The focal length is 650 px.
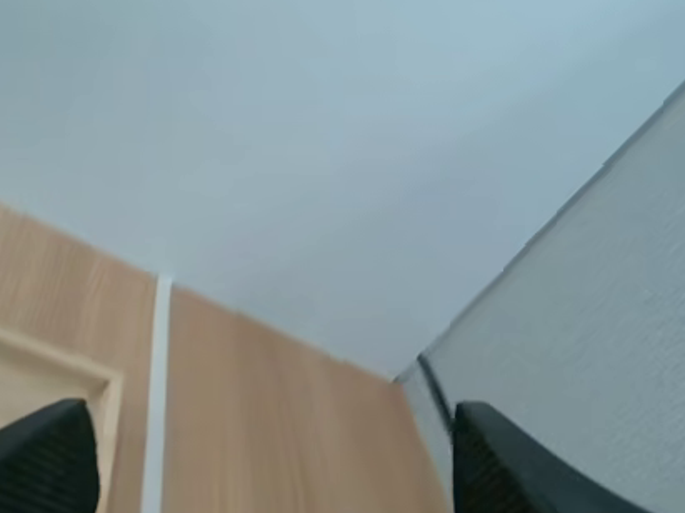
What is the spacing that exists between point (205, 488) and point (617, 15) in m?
0.448

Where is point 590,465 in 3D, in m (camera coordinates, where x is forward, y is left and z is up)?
(0.472, -0.182, -0.154)

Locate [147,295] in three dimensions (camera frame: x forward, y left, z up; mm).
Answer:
(507, 152, -31)

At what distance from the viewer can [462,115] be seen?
1.666ft

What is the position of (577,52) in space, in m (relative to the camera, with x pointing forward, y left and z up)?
(0.497, -0.183, 0.159)

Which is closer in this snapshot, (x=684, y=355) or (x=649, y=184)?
(x=684, y=355)

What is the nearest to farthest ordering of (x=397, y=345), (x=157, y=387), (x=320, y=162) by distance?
(x=157, y=387) < (x=320, y=162) < (x=397, y=345)

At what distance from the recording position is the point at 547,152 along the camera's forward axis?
0.544m

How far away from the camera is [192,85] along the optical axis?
1.491 feet

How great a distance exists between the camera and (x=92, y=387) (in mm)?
380

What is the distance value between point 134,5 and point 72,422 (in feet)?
1.238

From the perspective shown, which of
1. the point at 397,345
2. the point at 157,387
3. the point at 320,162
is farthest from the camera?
the point at 397,345

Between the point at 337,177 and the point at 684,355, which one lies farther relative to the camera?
the point at 337,177

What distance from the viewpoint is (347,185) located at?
52.4 cm

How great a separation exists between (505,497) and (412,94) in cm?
43.3

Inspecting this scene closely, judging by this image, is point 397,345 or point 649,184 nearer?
point 649,184

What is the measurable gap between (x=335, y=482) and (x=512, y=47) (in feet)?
1.156

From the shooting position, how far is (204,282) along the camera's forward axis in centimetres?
54.8

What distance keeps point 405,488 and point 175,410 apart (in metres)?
0.212

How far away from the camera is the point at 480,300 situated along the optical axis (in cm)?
62.1

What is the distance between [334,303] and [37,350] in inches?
10.96

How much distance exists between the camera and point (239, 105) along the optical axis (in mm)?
469

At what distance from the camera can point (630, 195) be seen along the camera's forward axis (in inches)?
21.00
